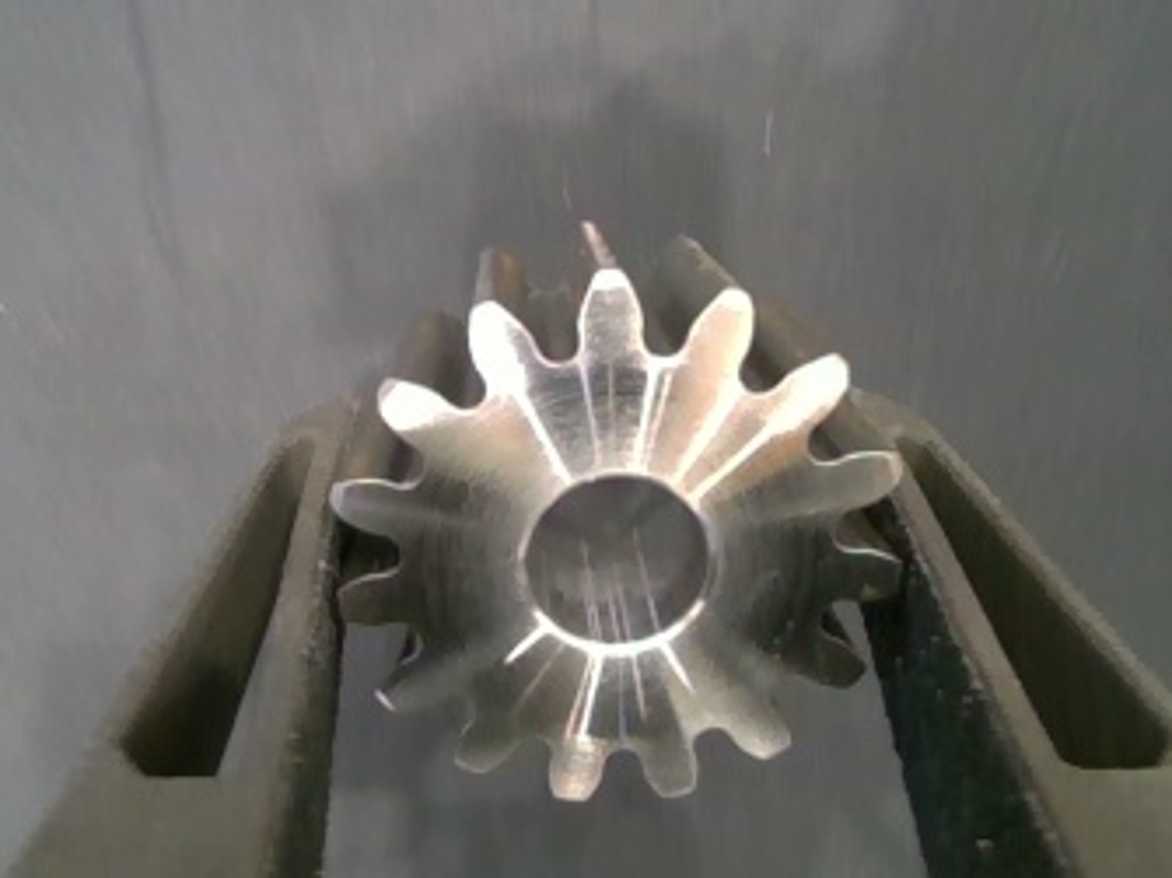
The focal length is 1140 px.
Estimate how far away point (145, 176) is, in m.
0.171
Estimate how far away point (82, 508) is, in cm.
18.6
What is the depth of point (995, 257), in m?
0.166
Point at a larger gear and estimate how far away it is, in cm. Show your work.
Position in the image: (624, 571)
Edges: (529, 737), (717, 300)
Size in pixels = sqrt((717 - 529)^2 + (737 - 300)^2) = 476 px
Real size: about 4.2 cm
Distance = focal length * real size / size in pixels = 1140 * 4.2 / 476 = 10.1 cm
